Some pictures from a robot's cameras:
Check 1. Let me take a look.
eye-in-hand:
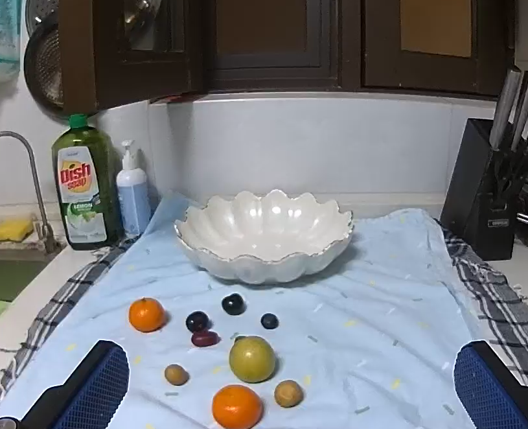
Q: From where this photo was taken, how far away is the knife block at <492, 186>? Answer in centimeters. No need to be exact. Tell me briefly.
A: About 57 centimeters from the camera.
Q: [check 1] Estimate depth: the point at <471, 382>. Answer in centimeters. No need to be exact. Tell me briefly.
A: The point at <471, 382> sits about 9 centimeters away.
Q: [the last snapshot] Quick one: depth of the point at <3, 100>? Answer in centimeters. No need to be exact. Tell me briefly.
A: 73 centimeters.
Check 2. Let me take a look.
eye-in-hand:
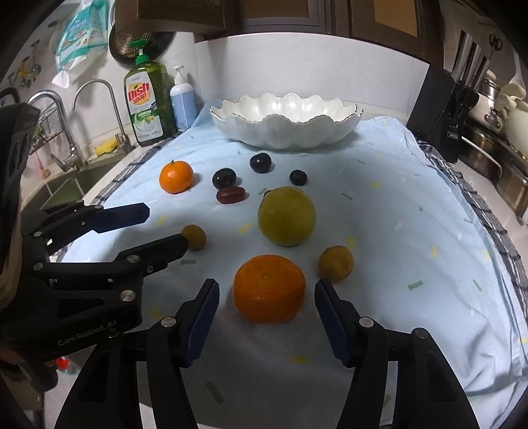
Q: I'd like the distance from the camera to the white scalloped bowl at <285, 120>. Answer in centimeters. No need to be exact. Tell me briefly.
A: Roughly 24 centimeters from the viewpoint.
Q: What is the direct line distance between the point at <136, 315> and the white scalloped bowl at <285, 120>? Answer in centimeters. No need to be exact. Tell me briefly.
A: About 26 centimeters apart.
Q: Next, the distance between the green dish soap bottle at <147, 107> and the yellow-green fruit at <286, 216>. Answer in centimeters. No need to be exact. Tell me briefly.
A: 46 centimeters or so.
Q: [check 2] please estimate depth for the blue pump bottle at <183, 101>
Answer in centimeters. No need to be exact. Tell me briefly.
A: 40 centimeters, roughly.
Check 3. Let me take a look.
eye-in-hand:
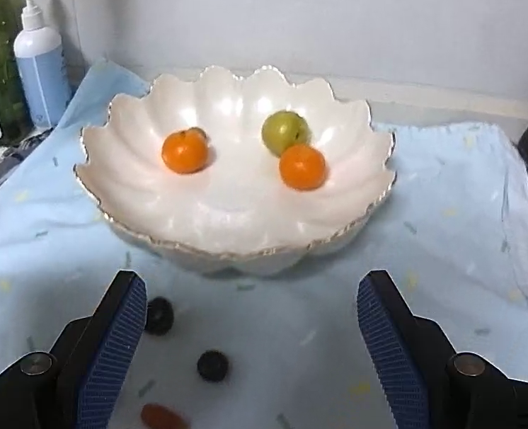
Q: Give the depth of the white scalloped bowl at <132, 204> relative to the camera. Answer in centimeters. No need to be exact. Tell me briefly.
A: It's 39 centimeters away.
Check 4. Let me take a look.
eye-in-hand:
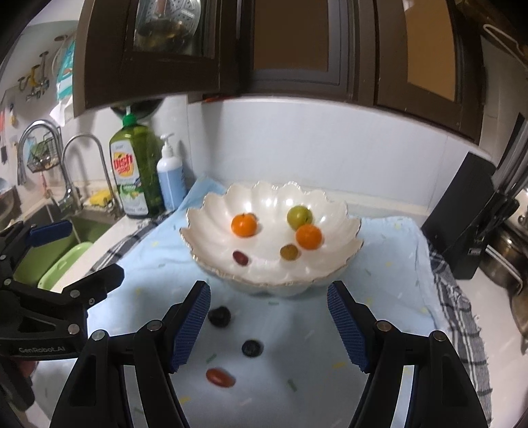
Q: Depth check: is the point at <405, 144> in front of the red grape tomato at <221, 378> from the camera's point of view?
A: No
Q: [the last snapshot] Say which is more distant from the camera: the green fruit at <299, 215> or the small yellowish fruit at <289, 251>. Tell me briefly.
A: the green fruit
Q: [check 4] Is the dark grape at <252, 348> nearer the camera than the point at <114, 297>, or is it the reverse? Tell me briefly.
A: The dark grape at <252, 348>, it seems.
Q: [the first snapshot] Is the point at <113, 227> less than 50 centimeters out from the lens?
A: No
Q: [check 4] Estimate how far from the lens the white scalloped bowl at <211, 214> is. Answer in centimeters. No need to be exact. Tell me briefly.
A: Its depth is about 39 centimeters.
